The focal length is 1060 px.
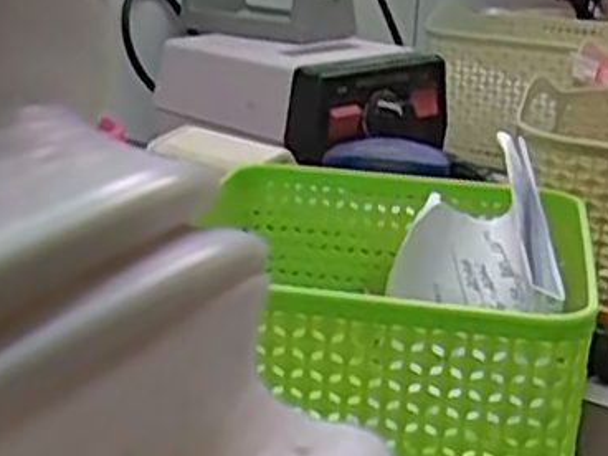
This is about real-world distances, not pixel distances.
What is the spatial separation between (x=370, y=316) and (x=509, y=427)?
0.158 ft

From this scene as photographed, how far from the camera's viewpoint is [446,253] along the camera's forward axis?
0.361 meters

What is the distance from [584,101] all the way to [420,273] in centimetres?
18.1

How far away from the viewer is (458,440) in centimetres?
29.1

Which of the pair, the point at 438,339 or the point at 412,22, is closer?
the point at 438,339

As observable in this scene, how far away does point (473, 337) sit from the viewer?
28.1cm

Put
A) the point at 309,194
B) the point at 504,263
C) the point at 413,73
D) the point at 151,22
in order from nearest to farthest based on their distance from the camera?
the point at 504,263, the point at 309,194, the point at 413,73, the point at 151,22

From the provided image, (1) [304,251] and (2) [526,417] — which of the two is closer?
(2) [526,417]

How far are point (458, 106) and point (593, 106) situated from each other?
184mm

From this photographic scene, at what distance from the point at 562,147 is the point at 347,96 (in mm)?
174

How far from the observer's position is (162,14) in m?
0.655

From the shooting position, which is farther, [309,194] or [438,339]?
[309,194]

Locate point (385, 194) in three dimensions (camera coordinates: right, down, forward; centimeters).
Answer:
(3.2, -1.3, 41.1)

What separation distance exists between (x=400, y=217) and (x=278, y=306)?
0.132 meters

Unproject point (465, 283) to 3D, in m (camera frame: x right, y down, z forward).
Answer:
(0.055, 0.019, 0.365)

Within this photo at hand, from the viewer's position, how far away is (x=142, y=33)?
0.640 meters

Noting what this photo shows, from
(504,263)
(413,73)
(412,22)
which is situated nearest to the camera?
(504,263)

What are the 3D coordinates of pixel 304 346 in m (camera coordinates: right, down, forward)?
(0.000, 0.033, 0.293)

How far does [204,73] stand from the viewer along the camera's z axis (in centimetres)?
60.2

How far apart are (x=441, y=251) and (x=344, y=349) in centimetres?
8.0

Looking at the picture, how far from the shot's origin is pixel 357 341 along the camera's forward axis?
28.9cm

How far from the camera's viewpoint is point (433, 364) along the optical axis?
0.939 feet

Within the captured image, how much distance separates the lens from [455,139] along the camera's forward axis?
2.268 ft
